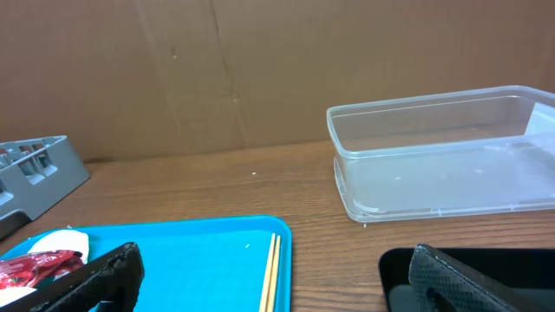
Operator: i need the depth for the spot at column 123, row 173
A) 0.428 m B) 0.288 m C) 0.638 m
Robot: C
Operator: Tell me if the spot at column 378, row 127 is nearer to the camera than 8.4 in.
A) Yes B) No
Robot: B
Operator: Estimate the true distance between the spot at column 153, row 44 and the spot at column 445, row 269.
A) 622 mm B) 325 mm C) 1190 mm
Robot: A
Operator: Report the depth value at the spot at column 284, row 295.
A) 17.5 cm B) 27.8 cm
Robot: B
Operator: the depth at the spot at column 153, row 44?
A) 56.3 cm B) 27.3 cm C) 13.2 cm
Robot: A
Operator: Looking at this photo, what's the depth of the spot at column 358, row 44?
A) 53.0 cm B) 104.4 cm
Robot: A
